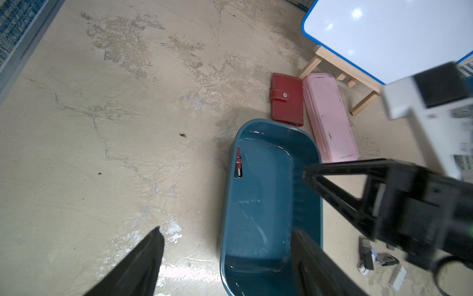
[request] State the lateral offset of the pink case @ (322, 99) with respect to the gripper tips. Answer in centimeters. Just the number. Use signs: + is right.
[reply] 20.8
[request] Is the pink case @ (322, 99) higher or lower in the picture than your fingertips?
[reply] higher
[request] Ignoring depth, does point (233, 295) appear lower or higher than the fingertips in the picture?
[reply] lower
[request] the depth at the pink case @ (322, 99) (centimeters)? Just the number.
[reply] 37.4
